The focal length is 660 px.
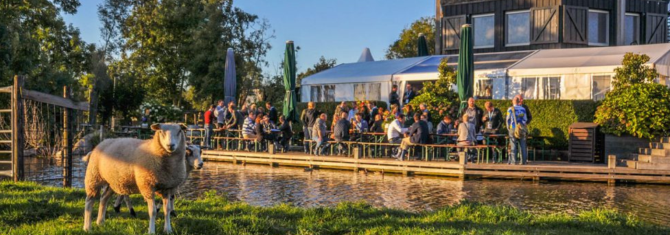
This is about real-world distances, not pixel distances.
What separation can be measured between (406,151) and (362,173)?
4.48 feet

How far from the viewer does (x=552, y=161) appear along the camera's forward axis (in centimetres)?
1952

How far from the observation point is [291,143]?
25.3 m

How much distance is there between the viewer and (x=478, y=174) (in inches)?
646

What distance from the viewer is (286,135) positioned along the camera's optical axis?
21302 mm

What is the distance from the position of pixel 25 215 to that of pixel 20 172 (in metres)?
5.13

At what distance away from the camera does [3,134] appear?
2547cm

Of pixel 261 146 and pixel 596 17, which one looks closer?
pixel 261 146

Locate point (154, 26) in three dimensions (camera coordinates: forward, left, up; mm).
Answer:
(41907, 11439, 5773)

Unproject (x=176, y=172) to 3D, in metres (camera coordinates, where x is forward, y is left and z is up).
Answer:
(7.65, 1.84, -0.64)

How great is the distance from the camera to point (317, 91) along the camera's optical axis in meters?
32.9

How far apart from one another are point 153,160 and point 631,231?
5.85m

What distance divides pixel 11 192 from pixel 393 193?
6931 mm

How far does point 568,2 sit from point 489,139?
15.0m

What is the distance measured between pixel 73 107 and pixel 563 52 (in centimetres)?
2175

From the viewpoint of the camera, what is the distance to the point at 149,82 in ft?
140

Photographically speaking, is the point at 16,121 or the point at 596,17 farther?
the point at 596,17

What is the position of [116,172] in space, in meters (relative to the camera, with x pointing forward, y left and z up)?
(7.76, 2.57, -0.65)

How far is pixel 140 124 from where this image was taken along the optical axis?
30.3 meters

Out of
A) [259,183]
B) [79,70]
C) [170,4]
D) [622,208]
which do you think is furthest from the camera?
[170,4]

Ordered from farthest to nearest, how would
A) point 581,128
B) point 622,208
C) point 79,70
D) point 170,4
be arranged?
point 170,4 > point 79,70 > point 581,128 > point 622,208

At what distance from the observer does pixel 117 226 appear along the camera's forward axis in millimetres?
7562

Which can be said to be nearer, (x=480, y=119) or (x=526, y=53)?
(x=480, y=119)
